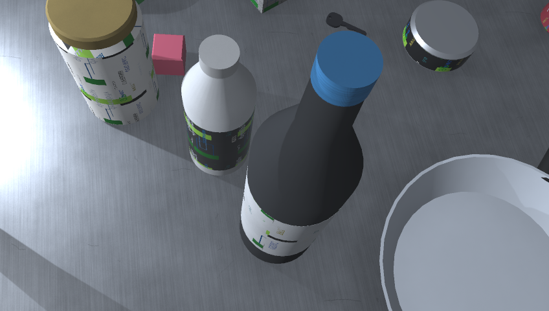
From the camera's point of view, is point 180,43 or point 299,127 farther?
point 180,43

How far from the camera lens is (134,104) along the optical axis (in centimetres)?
48.2

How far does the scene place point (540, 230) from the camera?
51.5cm

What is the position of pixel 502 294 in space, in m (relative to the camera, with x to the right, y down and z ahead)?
(0.228, 0.139, 0.485)

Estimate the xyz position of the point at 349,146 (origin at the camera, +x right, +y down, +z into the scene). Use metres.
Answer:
(0.044, -0.005, 0.281)

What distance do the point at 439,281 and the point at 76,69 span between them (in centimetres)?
39.6

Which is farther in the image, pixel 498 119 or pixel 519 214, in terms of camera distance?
pixel 498 119

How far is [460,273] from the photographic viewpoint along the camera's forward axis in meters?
0.489

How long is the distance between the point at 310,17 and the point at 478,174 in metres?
0.269

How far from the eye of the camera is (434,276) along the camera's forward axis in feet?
1.590

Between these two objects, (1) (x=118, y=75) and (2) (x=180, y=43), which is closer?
(1) (x=118, y=75)

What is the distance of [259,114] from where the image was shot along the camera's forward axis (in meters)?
0.538

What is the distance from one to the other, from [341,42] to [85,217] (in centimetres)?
35.4

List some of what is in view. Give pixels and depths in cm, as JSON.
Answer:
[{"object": "cube", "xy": [169, 54], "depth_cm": 51.7}, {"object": "can", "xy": [441, 35], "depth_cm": 56.2}, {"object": "bottle", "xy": [309, 153], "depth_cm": 27.2}]

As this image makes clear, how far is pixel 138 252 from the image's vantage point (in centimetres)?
46.7

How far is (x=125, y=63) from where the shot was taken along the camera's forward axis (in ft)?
1.369

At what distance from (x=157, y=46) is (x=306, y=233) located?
0.278m

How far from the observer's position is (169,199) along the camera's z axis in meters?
0.491
